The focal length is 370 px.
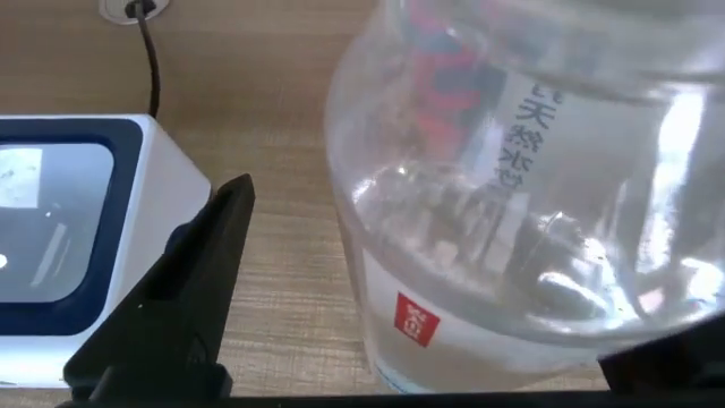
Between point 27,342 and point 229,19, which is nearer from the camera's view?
point 27,342

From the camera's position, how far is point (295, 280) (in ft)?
0.646

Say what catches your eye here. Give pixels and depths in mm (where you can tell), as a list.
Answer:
- bottle (511, 204)
- scanner (68, 227): 145 mm

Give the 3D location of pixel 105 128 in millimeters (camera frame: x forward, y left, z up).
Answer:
(160, 111, 31)

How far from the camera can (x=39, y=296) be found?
0.133m

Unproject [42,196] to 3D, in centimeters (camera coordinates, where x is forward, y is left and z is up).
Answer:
(15.4, 13.3, 0.1)

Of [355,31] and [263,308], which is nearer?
[263,308]

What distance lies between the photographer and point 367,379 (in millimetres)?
173

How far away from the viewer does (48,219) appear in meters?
0.148

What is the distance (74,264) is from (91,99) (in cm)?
18.1

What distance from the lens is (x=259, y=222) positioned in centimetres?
21.4

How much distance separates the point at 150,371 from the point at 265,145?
0.192 m

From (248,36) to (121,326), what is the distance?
0.285 metres

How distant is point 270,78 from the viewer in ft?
0.901

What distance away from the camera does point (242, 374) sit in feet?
0.576

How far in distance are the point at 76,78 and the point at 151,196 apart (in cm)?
19.5

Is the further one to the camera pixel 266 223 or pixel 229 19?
pixel 229 19

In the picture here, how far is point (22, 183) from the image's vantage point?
0.161 meters
